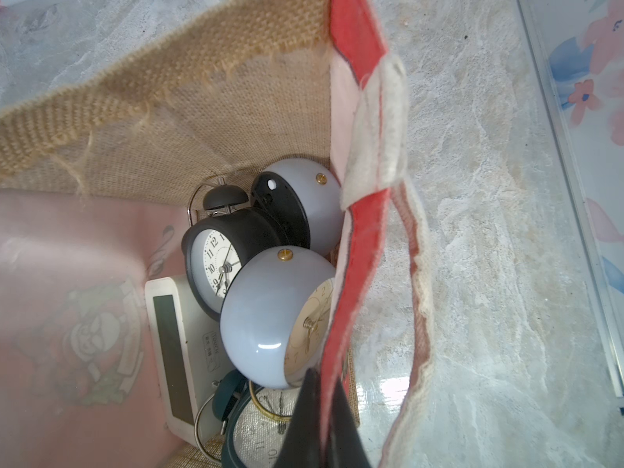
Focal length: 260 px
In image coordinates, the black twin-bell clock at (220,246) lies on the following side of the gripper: left.
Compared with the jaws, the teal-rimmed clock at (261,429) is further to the left in the image.
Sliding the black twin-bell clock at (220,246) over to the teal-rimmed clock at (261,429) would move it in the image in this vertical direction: down.
